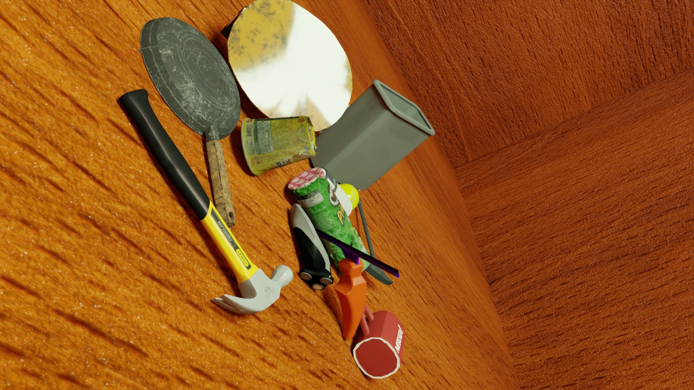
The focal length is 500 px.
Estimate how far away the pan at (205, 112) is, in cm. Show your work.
Edges: (141, 32), (235, 219)
Real size across the line of sight ≈ 31.4 cm
Apparent size = √((235 − 141)² + (219 − 32)²) = 209 px
Distance = focal length × real size / apparent size = 500 × 31.4 / 209 = 75.1 cm
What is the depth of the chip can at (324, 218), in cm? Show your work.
Edges: (313, 167), (364, 252)
Real size across the line of sight ≈ 19.0 cm
Apparent size = √((364 − 313)² + (252 − 167)²) = 99 px
Distance = focal length × real size / apparent size = 500 × 19.0 / 99 = 96.0 cm
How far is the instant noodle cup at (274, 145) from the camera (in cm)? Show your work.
Edges: (241, 145), (316, 145)
Real size across the line of sight ≈ 12.4 cm
Apparent size = 316 − 241 = 75 px
Distance = focal length × real size / apparent size = 500 × 12.4 / 75 = 82.7 cm
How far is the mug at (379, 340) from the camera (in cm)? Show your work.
Edges: (378, 310), (378, 379)
Real size across the line of sight ≈ 12.9 cm
Apparent size = 379 − 310 = 69 px
Distance = focal length × real size / apparent size = 500 × 12.9 / 69 = 93.5 cm
